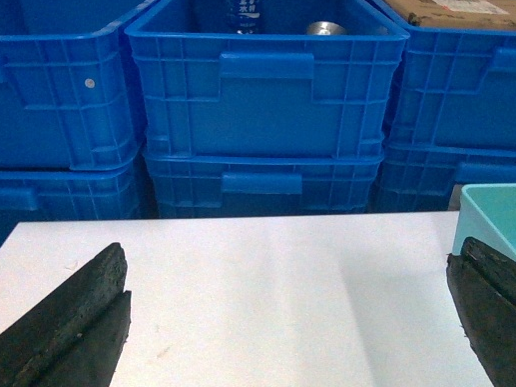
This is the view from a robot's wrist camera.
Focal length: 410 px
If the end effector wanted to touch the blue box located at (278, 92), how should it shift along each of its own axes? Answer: 0.7 inches to the right / 4.1 inches down / 14.5 inches forward
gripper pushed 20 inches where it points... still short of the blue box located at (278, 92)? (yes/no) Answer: no
